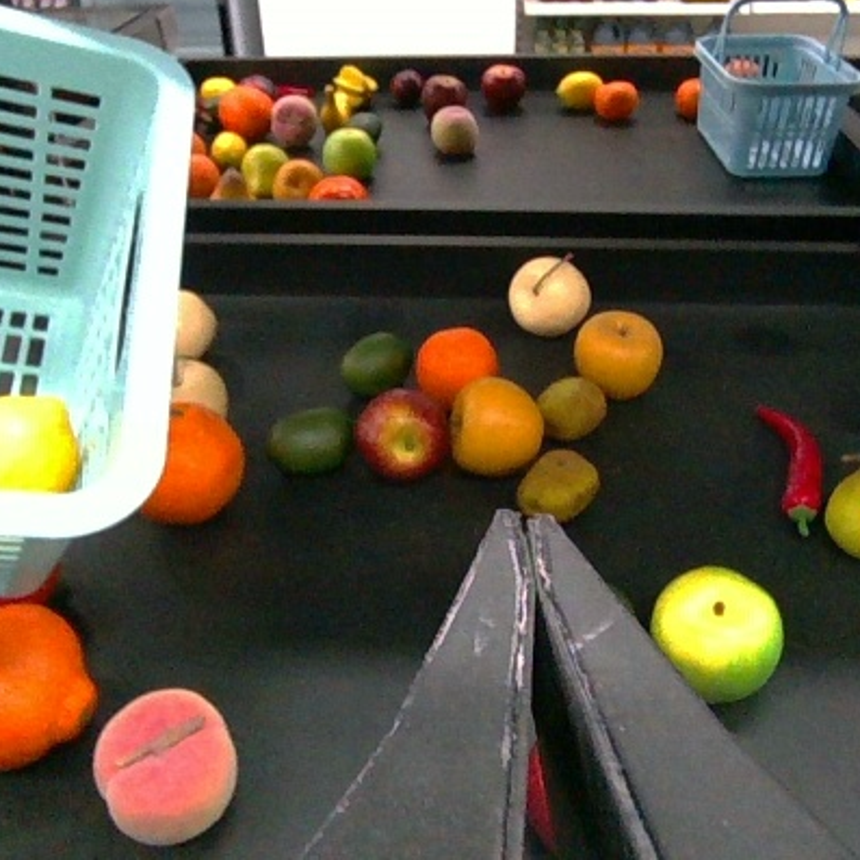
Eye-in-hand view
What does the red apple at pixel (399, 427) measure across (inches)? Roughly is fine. 3
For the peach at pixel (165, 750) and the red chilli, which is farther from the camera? red chilli
